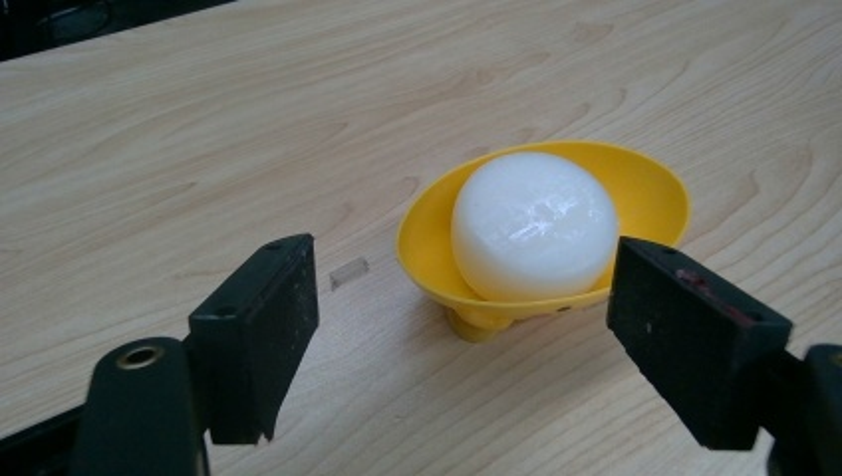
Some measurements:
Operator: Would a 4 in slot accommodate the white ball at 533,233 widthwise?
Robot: Yes
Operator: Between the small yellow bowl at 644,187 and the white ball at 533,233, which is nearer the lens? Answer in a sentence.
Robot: Between the small yellow bowl at 644,187 and the white ball at 533,233, the nearer to the camera turns out to be the white ball.
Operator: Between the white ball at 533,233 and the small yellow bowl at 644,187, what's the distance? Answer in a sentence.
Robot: The actual distance between the white ball at 533,233 and the small yellow bowl at 644,187 is close to 7 cm.
